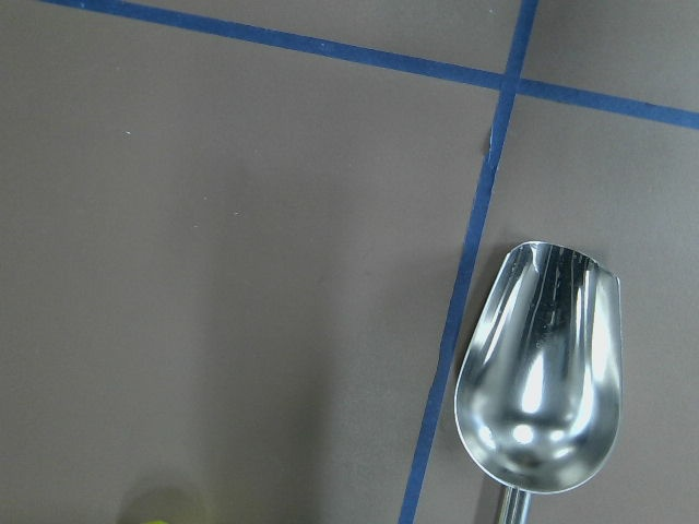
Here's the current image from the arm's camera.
[INFO] camera depth of point [382, 433]: 13.5 inches.
[INFO] camera depth of point [644, 79]: 12.4 inches.
[INFO] camera depth of point [588, 210]: 12.7 inches.
